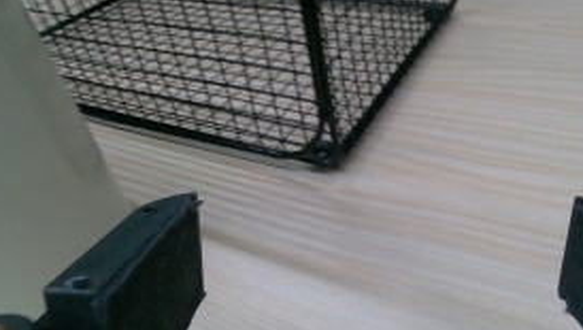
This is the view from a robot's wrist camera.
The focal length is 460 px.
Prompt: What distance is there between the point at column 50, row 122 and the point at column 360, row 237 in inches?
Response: approx. 4.7 in

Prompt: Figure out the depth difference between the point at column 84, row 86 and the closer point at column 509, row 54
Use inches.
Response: approx. 2.1 in

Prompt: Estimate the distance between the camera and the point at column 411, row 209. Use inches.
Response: approx. 7.8 in

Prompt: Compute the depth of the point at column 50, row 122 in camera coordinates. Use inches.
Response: approx. 5.9 in

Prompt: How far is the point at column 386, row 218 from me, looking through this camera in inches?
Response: approx. 7.8 in

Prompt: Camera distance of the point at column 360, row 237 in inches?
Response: approx. 7.6 in

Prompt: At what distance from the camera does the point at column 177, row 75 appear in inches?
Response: approx. 12.8 in

